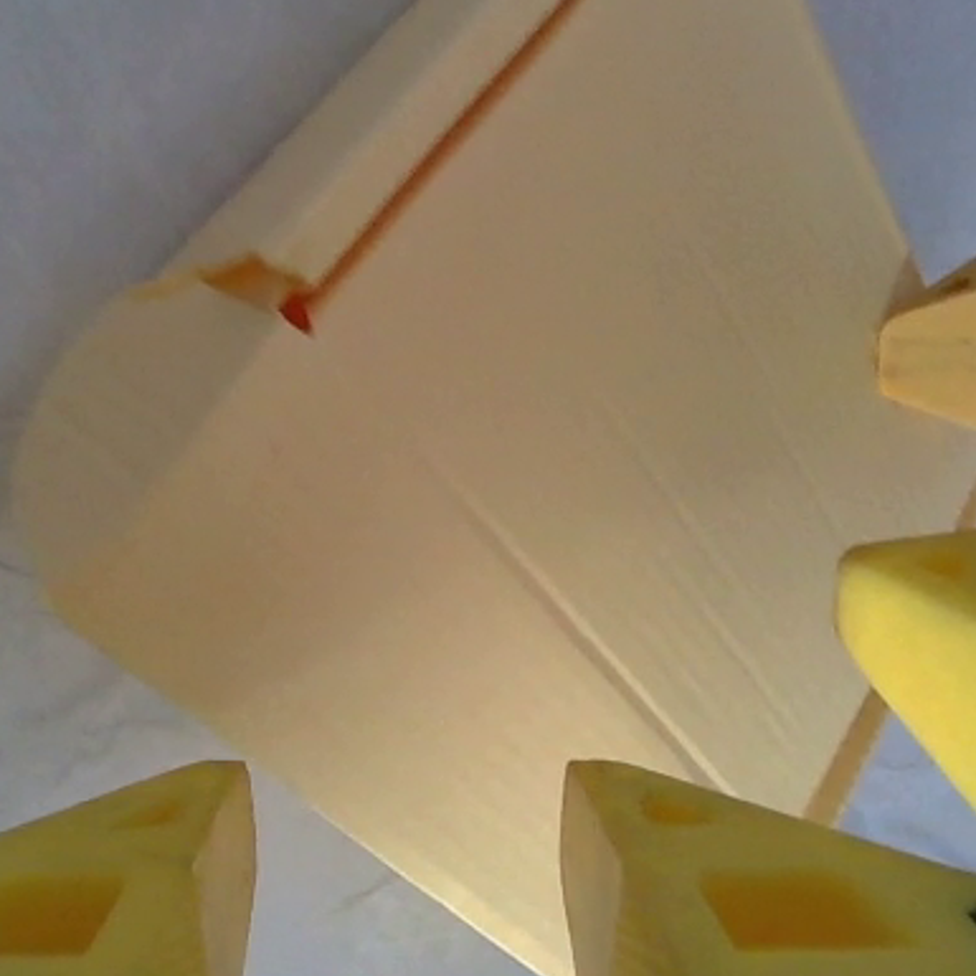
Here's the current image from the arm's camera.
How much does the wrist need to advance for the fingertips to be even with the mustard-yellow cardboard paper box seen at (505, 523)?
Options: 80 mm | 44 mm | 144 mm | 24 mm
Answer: 44 mm
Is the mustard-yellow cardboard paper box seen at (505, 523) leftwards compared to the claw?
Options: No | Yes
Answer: No
